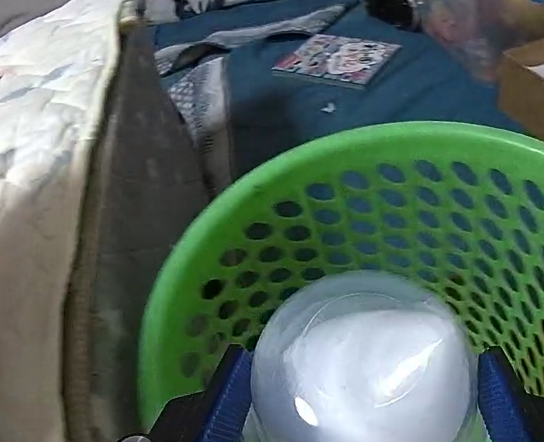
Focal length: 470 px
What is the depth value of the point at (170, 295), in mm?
229
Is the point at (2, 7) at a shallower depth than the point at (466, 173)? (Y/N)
N.
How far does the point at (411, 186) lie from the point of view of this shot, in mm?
291
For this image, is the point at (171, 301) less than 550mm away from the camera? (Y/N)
Y.
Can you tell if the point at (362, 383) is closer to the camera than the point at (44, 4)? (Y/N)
Y.
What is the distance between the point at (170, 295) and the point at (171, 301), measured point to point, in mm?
3
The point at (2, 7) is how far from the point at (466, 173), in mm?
1666
